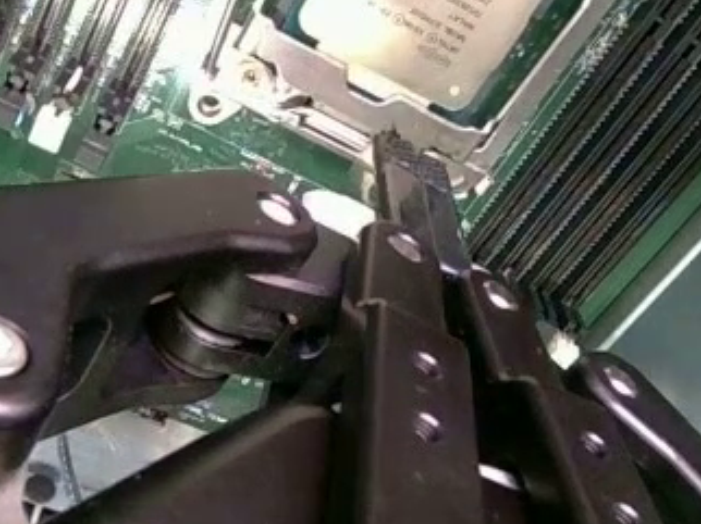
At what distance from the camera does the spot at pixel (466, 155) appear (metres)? About 0.203 m from the camera.
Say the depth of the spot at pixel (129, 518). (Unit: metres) Its depth is about 0.067 m.
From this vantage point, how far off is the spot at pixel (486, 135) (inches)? Roughly 7.9 in from the viewpoint.
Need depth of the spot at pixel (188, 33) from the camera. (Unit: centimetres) Close to 18.5 cm.
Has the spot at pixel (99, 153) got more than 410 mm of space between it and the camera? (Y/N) N
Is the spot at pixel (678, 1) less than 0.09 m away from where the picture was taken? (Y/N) N
